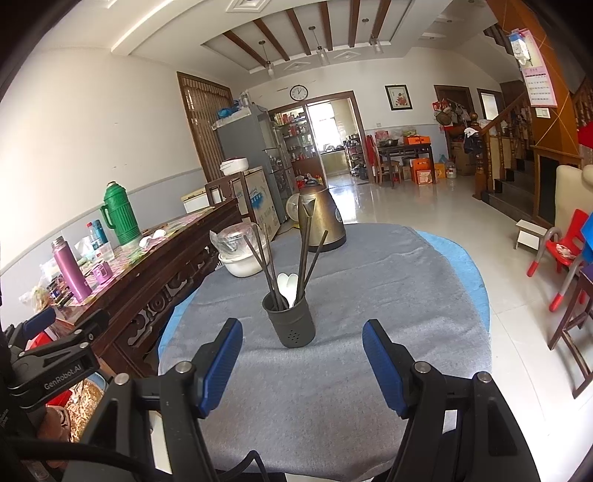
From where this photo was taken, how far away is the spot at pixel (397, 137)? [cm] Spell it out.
Three hundred seventy centimetres.

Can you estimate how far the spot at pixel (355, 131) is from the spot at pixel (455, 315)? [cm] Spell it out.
Four hundred eighty-nine centimetres.

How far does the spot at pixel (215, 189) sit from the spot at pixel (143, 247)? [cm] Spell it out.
One hundred twenty-three centimetres.

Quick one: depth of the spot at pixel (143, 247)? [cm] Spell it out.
Seventy centimetres.

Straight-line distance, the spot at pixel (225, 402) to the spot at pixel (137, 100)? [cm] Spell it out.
Two hundred fifty-three centimetres.

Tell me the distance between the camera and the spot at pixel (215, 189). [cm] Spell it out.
One hundred seventy-eight centimetres.

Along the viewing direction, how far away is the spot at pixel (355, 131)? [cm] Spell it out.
Four hundred twenty centimetres.

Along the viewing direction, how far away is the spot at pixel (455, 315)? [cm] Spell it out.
Thirty-five centimetres.

